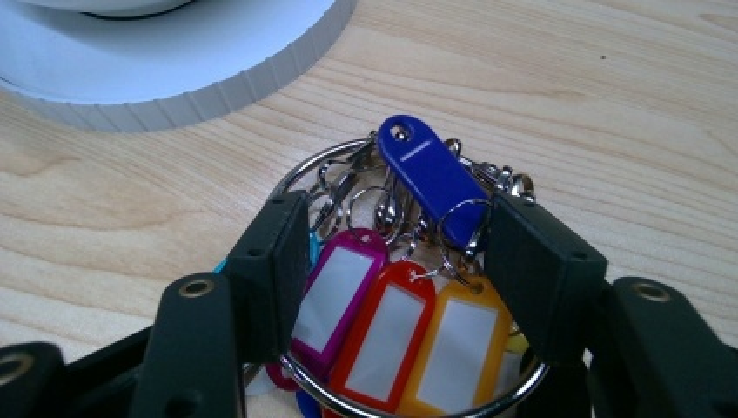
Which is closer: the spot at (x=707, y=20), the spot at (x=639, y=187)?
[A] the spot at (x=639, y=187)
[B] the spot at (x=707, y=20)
[A]
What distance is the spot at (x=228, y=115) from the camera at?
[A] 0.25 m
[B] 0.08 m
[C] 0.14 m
[C]
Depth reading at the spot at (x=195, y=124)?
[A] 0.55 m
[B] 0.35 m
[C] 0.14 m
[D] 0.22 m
[C]
